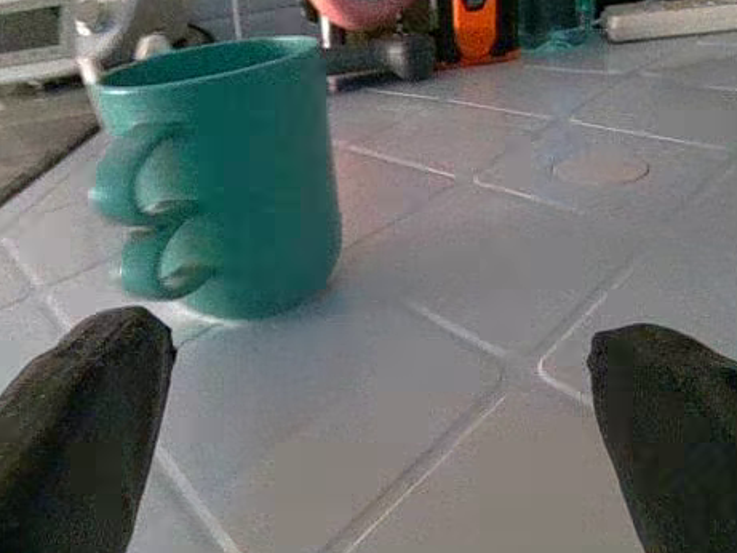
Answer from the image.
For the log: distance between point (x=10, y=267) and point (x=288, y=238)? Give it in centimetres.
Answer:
18.3cm.
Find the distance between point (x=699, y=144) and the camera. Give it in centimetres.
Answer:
36.0cm.
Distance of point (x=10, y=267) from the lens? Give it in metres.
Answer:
0.328m.
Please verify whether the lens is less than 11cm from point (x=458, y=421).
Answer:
No.
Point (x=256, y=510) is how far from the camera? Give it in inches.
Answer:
6.6in.
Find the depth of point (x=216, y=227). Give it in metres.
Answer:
0.221m.
